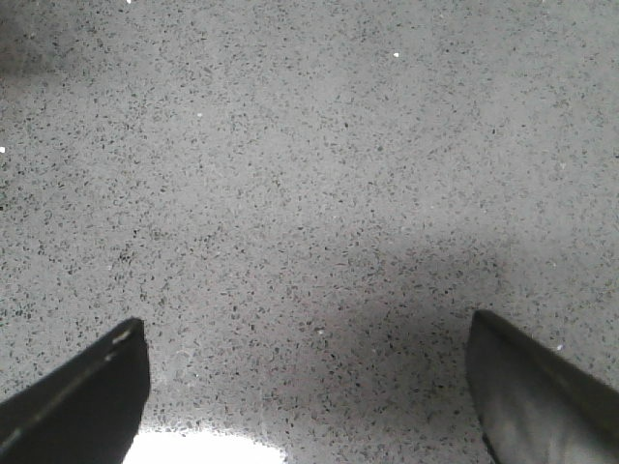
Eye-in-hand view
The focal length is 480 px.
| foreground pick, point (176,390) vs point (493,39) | Point (176,390). |
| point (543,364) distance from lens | 88 mm. |
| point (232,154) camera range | 301 mm. |
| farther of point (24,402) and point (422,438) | Point (422,438). |
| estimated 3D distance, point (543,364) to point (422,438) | 187 mm. |
